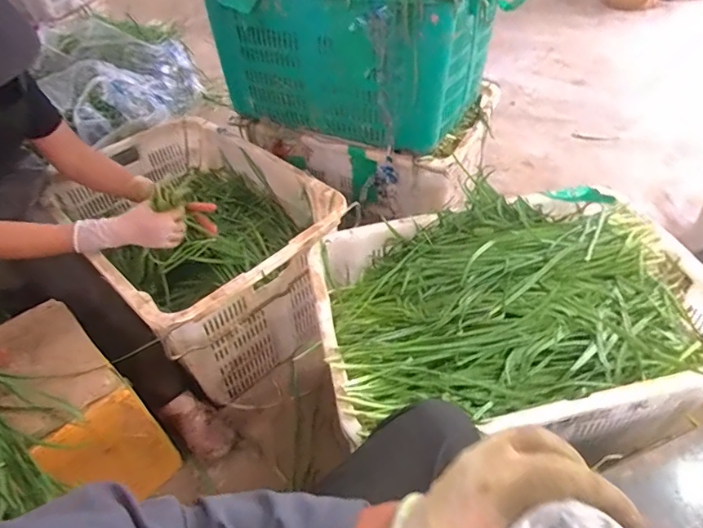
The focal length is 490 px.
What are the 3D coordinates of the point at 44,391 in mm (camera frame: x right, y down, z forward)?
(-495, 206, 783)

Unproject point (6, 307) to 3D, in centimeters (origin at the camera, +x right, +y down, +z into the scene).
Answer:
(-75.5, 9.6, 106.4)

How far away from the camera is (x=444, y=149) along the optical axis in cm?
126.0

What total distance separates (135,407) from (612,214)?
3.228ft

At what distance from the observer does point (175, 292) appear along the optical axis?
118.6 centimetres

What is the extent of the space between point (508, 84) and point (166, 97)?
62.49 inches

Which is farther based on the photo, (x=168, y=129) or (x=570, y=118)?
(x=570, y=118)

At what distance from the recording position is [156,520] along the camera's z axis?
0.400 meters

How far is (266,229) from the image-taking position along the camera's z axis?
126.1 cm

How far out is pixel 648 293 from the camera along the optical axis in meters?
0.886

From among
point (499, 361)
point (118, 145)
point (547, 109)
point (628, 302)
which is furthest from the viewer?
point (547, 109)

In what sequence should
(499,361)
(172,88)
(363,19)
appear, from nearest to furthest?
(499,361), (363,19), (172,88)

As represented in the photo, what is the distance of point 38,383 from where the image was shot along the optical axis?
796 millimetres

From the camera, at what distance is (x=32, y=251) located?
2.975ft

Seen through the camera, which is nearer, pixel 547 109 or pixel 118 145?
pixel 118 145

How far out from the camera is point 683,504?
0.668 meters

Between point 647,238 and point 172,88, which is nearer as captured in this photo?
point 647,238

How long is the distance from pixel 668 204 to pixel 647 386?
3.514ft

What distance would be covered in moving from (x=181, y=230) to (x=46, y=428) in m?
0.438

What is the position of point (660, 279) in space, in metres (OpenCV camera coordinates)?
(0.573, 0.028, 0.897)

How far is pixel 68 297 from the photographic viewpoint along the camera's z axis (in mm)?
1106

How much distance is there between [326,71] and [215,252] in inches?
19.70

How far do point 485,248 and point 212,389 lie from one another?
2.146ft
